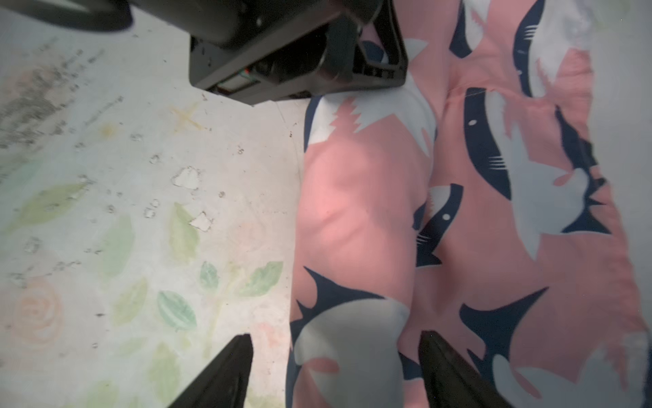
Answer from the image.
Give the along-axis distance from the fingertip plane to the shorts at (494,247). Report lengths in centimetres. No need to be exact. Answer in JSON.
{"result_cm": 6}

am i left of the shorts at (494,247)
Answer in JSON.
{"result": true}

